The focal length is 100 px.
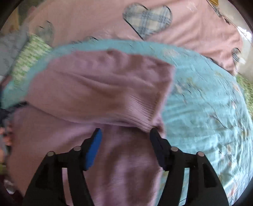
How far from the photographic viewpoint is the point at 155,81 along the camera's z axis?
225 millimetres

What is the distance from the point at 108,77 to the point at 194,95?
0.228 meters

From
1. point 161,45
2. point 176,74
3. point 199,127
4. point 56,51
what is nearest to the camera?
point 199,127

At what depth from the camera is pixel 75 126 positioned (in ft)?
0.611

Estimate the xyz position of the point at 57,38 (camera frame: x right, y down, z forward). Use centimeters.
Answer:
(-38.9, -37.4, 35.0)

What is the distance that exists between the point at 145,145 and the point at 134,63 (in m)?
0.218

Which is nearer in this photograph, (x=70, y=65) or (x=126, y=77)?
(x=126, y=77)

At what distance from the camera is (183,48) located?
0.317 m

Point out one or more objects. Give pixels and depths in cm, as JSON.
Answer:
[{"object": "sweater", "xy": [97, 88], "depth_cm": 22.5}]

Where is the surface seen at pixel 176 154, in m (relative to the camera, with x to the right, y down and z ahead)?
(0.041, 0.041, 0.065)

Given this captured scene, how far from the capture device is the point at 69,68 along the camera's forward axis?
0.285 m

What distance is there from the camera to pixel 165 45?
0.323 meters

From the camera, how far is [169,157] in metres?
0.067

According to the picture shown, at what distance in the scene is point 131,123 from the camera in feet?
0.511

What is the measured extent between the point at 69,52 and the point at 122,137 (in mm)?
431

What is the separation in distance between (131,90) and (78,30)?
42.4cm

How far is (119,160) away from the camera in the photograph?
0.136m

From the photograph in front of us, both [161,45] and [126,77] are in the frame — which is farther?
[161,45]
